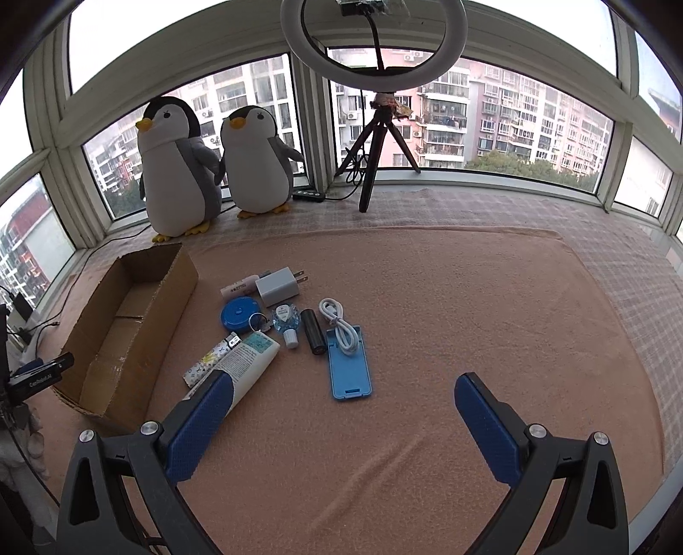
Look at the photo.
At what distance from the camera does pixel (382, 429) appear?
Approx. 21.0cm

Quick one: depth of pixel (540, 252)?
Approx. 35.3cm

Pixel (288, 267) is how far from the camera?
Approx. 36.4cm

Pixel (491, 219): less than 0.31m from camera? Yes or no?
No

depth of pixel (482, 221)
Approx. 42.5cm

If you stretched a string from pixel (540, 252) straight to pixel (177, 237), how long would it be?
Approx. 69.6cm

